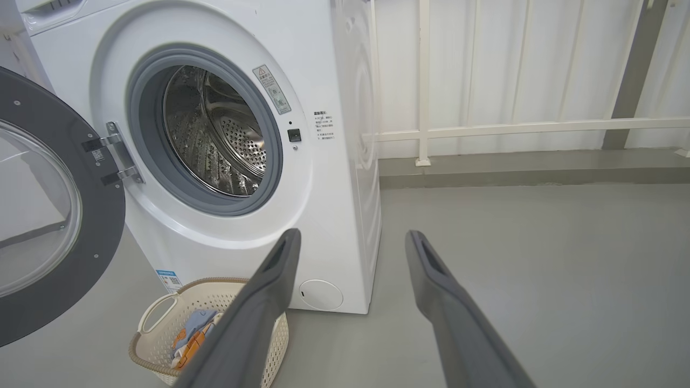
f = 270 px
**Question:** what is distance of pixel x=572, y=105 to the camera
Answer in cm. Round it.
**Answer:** The camera is 111 cm from pixel x=572, y=105.

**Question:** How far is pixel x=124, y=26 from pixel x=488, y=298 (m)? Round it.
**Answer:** It comes to 0.93 m.

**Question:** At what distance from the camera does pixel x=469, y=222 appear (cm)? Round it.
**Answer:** The camera is 97 cm from pixel x=469, y=222.

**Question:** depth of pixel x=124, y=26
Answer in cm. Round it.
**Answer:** That's 44 cm.

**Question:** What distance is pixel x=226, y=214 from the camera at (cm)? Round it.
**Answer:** 59 cm or so.

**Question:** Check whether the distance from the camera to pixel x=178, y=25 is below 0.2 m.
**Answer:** no

